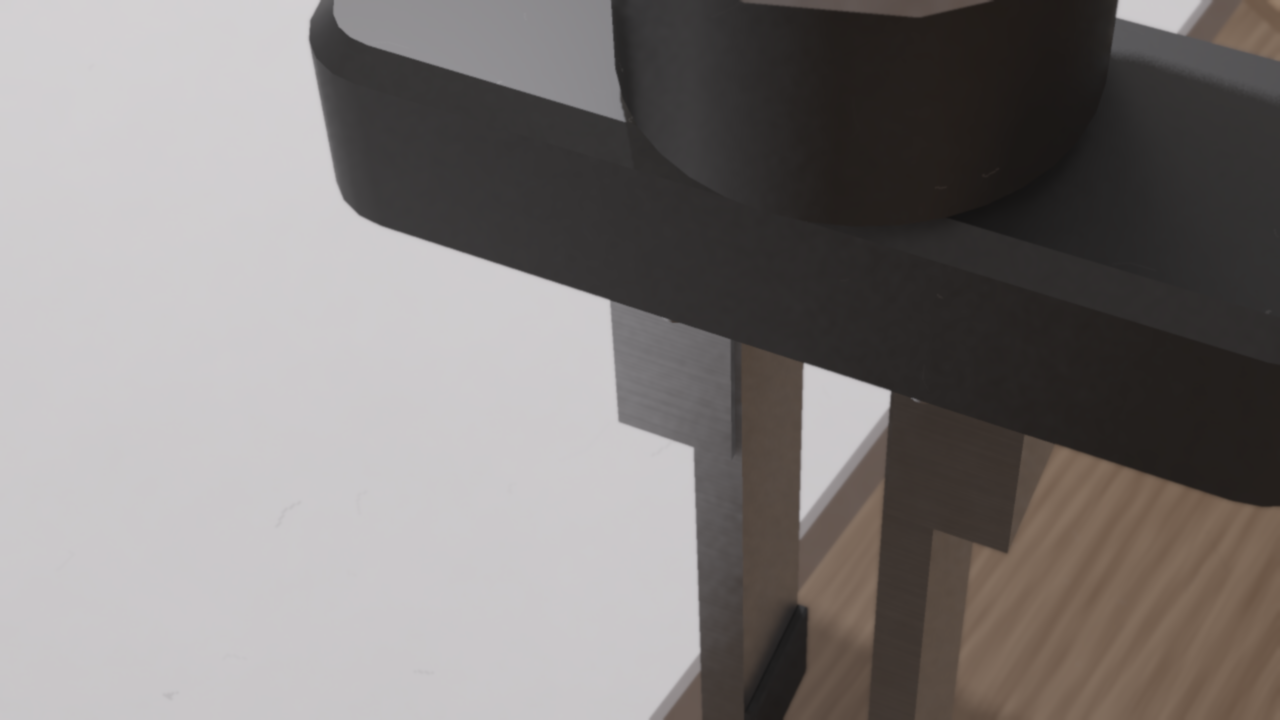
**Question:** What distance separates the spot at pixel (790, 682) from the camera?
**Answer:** 407 mm

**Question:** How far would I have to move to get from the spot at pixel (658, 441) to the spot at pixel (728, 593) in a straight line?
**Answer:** 205 mm

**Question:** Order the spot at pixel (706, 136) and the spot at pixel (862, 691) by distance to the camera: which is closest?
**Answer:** the spot at pixel (706, 136)

